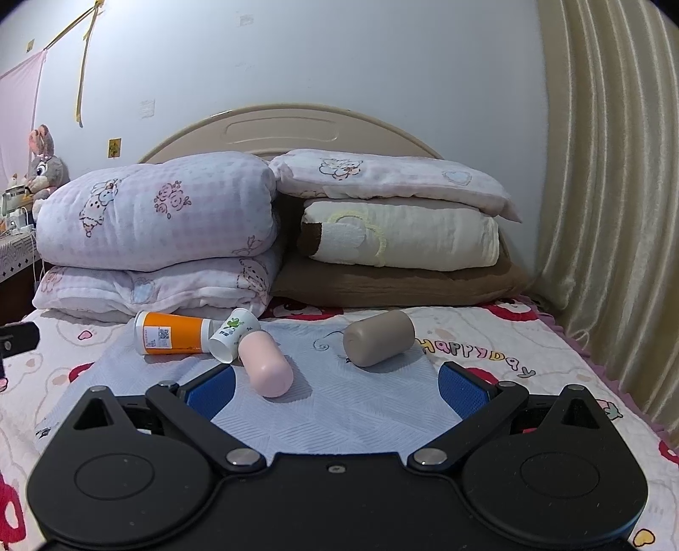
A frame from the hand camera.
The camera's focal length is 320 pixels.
### the smooth pink cup near [270, 371] how wide
[m]
0.059 m or so.

### The orange cup near [159, 333] or the curved beige headboard, which one's closer?
The orange cup.

### distance the curved beige headboard near [265, 131] and the smooth pink cup near [270, 371]
[m]
Roughly 0.919 m in a straight line.

